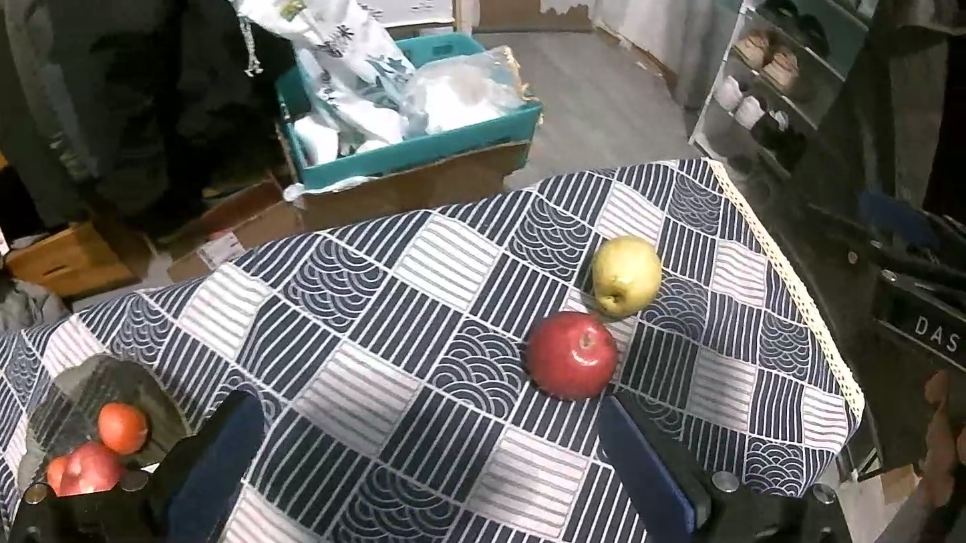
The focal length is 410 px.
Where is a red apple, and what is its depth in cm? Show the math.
Location: (570, 356)
Edges: (568, 399), (576, 311)
Apparent size = sqrt((576 - 568)**2 + (399 - 311)**2) = 88 px
Physical size ~ 6.6 cm
Distance = focal length * physical size / apparent size = 410 * 6.6 / 88 = 30.8 cm
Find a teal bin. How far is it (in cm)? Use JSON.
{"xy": [518, 125], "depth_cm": 55.8}
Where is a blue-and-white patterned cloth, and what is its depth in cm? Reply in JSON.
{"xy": [433, 522], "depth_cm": 25.4}
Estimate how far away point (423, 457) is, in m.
0.284
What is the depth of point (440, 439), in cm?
29.3
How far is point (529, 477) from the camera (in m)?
0.277
